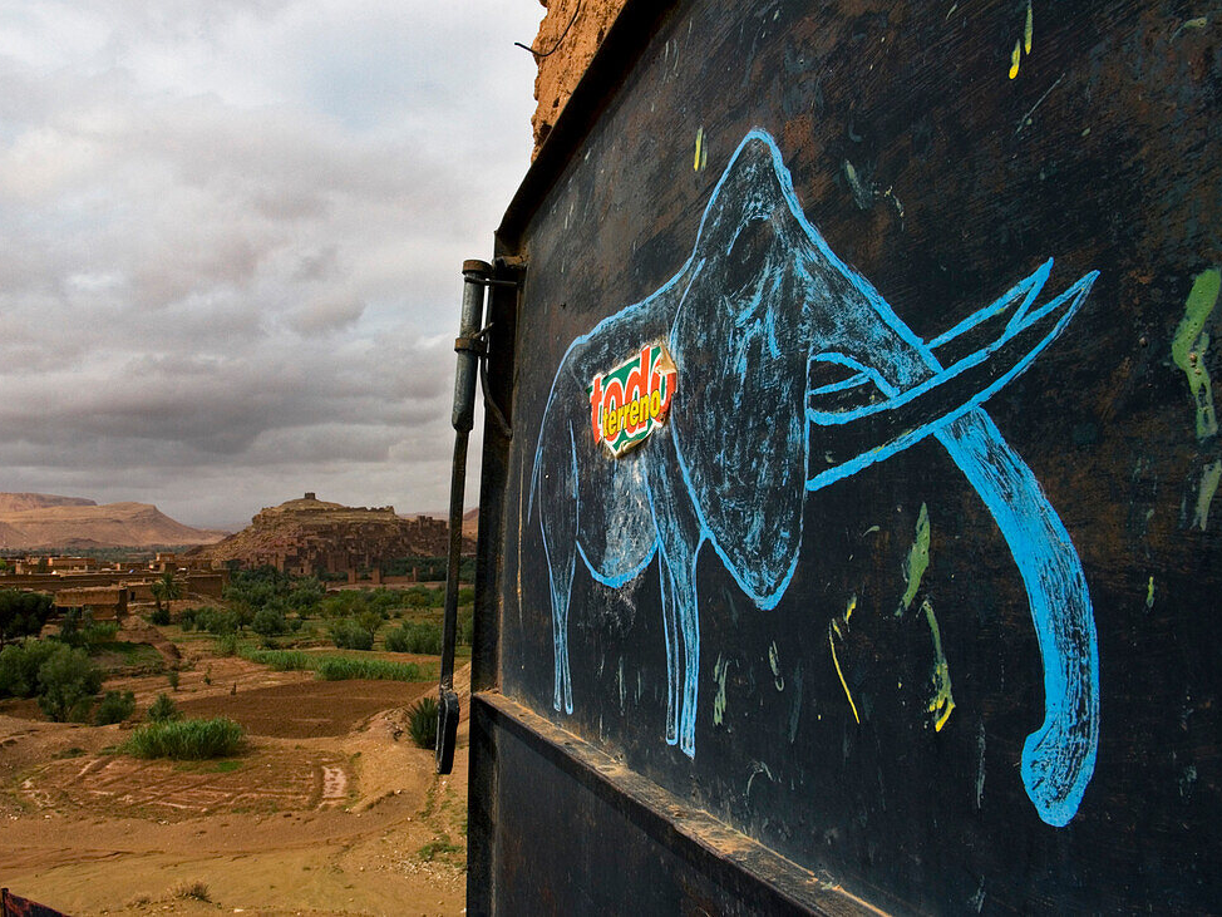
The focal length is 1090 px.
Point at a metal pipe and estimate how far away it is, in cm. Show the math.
Location: (458, 481)
Opposite edges: (442, 769), (476, 261)
Span in the image = sqrt((476 - 442)^2 + (769 - 261)^2) = 509 px
True span: about 72.0 cm
Distance = focal length * true span / span in the image = 1090 * 72.0 / 509 = 154.2 cm
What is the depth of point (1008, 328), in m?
0.614
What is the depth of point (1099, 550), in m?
0.563
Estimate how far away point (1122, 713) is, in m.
0.550
